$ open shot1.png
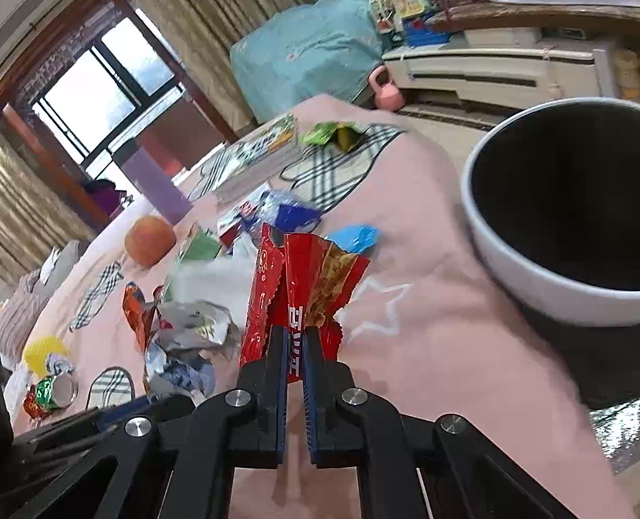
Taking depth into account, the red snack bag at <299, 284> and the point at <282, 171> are 371mm apart.
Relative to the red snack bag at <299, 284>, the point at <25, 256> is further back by 1886mm.
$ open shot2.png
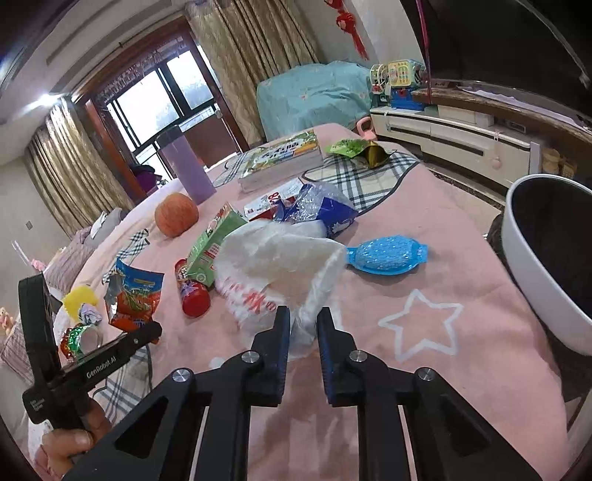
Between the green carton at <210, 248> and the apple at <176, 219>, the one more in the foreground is the green carton.
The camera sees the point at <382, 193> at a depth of 248mm.
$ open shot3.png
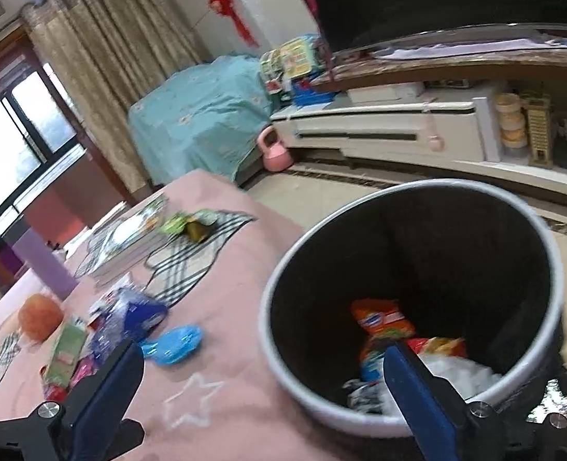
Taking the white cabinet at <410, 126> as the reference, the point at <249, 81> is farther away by 648mm.
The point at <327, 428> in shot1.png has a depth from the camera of 74mm.
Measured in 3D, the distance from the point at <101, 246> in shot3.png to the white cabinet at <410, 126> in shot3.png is 1022mm.
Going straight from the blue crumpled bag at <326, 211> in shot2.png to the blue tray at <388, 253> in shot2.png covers 67mm.
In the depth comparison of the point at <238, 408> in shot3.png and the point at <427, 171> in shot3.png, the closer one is the point at <238, 408> in shot3.png.
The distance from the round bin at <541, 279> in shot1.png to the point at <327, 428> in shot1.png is 112mm.
